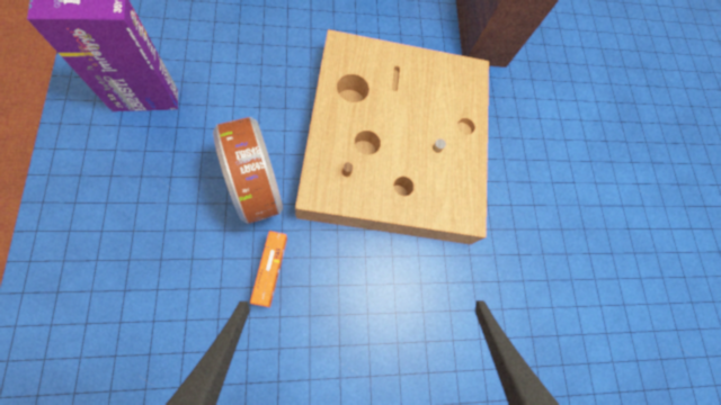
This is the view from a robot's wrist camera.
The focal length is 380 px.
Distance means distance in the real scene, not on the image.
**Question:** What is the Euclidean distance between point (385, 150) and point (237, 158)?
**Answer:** 137 millimetres

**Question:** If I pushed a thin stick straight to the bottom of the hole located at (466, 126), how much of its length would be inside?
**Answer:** 10 millimetres

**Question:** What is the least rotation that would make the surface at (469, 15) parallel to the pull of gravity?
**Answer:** 0°

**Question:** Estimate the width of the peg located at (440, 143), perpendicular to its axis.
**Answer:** 10 millimetres

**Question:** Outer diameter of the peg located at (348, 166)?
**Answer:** 9 millimetres

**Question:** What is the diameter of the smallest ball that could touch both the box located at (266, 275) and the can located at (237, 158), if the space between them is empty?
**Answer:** 12 millimetres

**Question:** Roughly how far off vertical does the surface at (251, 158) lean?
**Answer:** 78°

